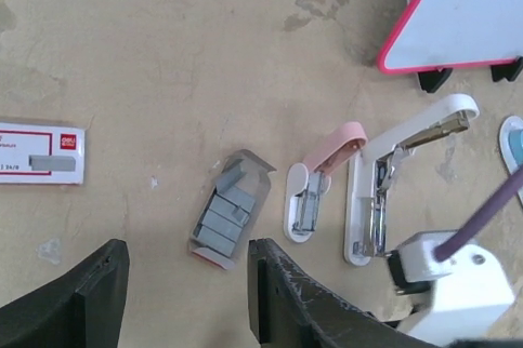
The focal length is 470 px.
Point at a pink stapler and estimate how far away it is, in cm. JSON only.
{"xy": [311, 172], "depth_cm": 38.2}
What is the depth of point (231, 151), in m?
0.375
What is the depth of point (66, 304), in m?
0.090
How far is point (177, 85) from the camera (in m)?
0.354
